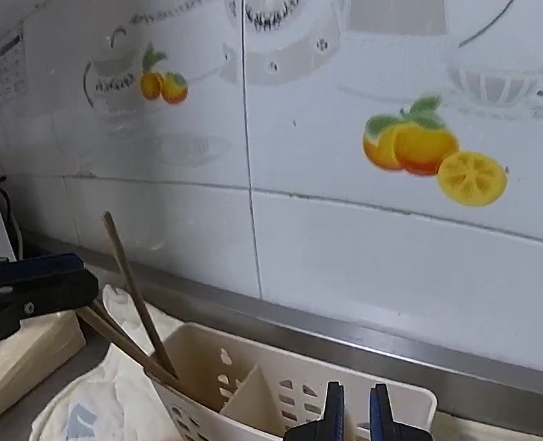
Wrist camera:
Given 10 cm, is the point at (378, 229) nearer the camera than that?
No
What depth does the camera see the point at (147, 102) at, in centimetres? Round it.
37 cm
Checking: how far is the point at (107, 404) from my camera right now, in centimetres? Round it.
39 cm
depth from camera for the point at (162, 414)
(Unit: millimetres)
379 mm
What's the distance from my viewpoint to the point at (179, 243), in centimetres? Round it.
42 cm
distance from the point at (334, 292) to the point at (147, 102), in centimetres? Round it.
26 cm
